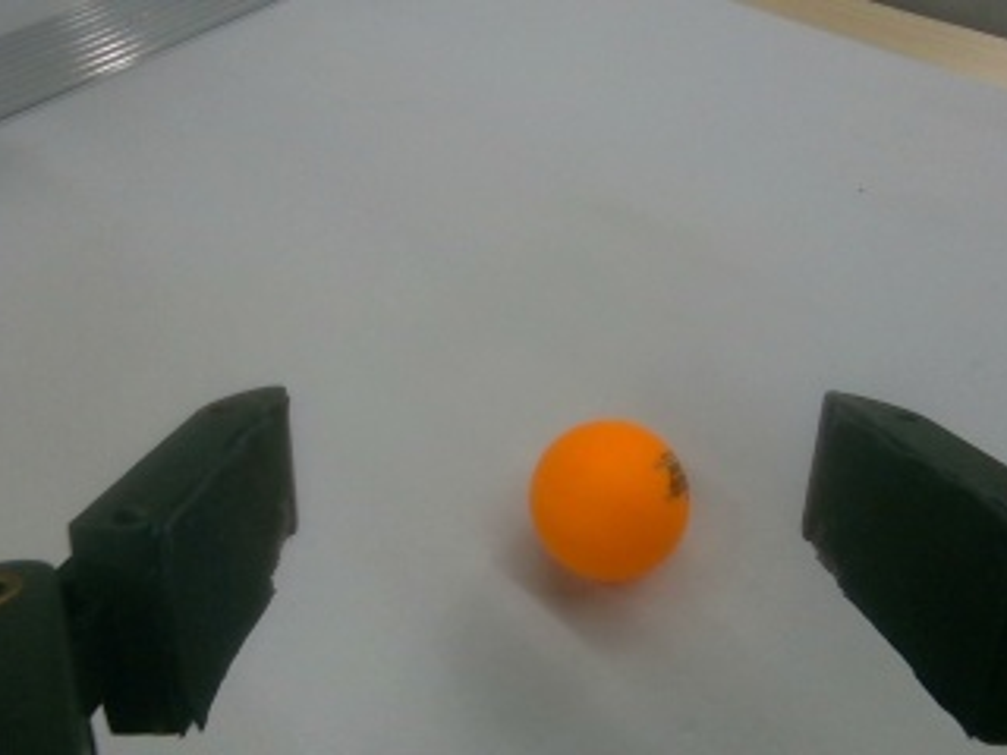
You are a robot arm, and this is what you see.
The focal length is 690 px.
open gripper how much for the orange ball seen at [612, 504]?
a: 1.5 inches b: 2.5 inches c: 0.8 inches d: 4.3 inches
a
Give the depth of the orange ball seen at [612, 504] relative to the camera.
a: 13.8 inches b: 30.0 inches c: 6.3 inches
c
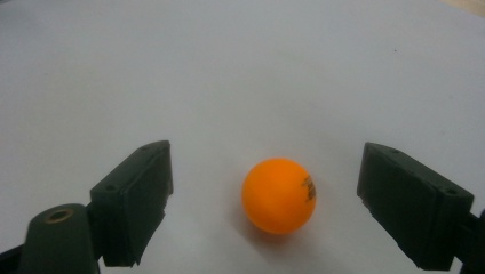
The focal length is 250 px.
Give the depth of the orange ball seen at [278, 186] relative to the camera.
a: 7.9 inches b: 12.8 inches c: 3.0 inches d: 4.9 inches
d
